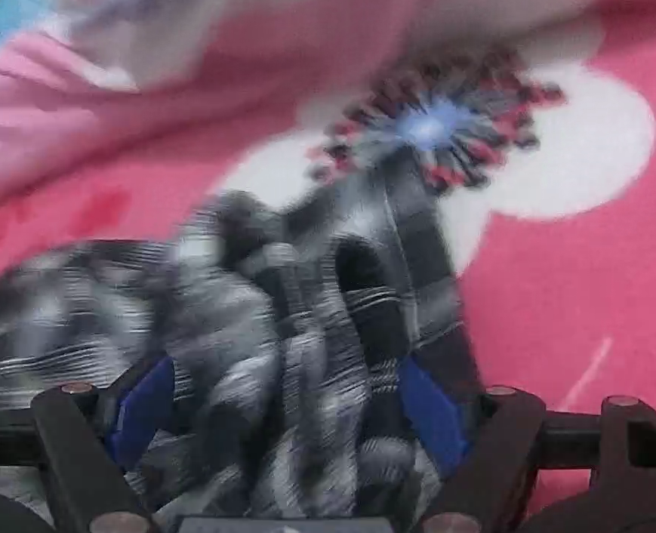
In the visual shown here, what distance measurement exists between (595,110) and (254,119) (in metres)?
0.218

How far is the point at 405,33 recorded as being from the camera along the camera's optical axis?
11.40 inches

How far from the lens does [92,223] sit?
1.187 feet

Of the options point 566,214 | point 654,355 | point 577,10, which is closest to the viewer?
point 654,355

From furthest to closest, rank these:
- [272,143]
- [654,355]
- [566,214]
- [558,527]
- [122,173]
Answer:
[122,173] → [272,143] → [566,214] → [654,355] → [558,527]

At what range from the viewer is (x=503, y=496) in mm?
66

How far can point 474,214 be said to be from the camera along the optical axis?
22.8 centimetres

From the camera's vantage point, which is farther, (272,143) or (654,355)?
(272,143)

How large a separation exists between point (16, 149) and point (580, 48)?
1.425ft

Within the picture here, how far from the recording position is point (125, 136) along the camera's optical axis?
403 millimetres

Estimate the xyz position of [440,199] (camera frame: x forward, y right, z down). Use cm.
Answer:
(24.1, 4.9, -2.9)

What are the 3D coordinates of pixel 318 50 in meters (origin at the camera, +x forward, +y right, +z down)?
(0.311, -0.004, -0.125)

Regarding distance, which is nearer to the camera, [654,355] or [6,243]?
[654,355]

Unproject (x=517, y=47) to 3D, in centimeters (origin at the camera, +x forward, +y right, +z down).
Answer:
(29.7, 11.2, -12.4)

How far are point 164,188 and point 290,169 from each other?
9.5 cm

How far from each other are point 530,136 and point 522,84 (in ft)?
0.152

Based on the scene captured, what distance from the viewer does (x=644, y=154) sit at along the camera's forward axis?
0.212 metres

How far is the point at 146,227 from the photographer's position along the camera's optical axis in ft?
1.080

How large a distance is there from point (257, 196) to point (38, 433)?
23.7 centimetres

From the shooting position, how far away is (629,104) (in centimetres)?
23.6

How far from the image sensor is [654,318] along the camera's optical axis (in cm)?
16.2

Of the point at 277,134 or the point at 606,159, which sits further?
the point at 277,134

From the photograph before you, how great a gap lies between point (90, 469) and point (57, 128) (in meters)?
0.405
